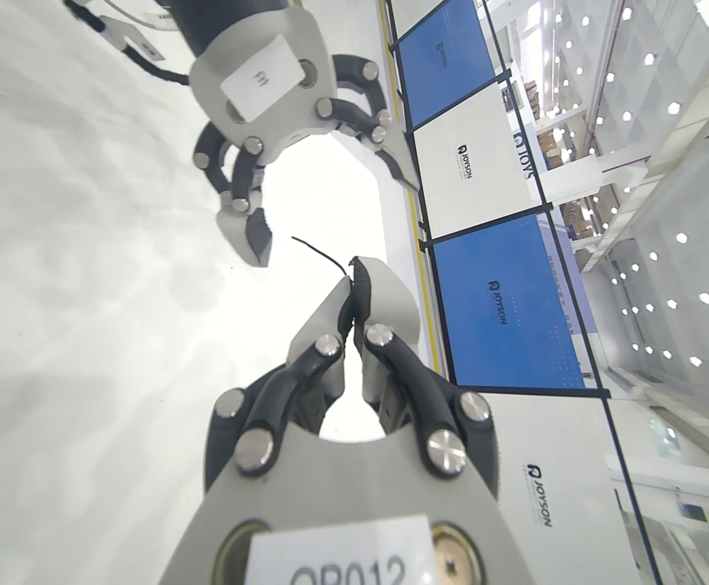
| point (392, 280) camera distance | 0.1 metres |
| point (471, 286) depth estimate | 2.0 metres |
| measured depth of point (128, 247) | 0.2 metres |
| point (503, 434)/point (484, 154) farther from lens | Point (484, 154) |
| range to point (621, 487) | 1.2 metres |
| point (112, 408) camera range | 0.2 metres |
